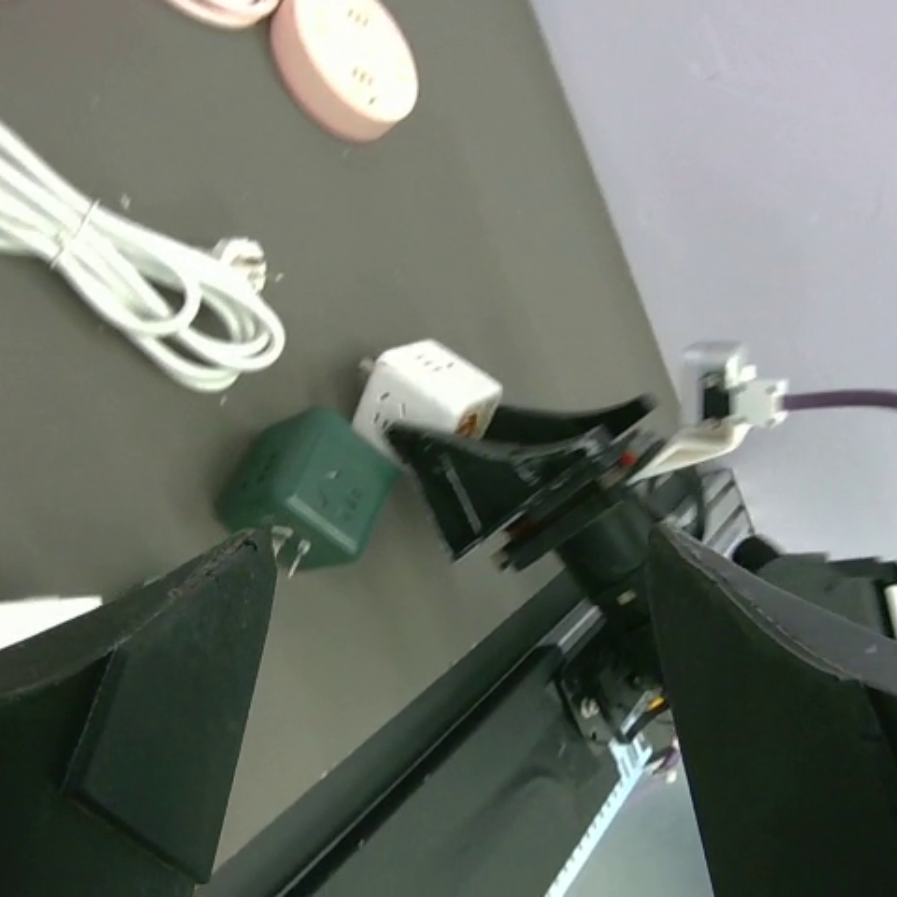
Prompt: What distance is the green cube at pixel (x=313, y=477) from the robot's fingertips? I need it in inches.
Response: Around 7.7 inches.

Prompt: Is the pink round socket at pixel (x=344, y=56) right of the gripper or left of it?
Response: Left.

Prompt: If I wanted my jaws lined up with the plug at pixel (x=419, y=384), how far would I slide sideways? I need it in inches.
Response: Left: 0.8 inches.

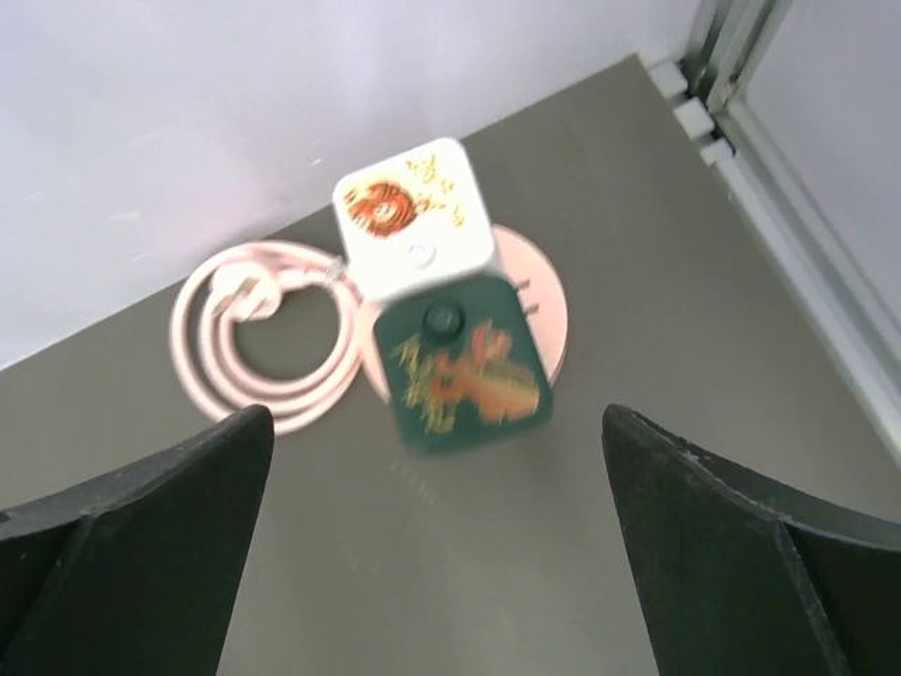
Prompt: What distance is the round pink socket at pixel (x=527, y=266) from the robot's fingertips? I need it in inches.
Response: Around 5.2 inches.

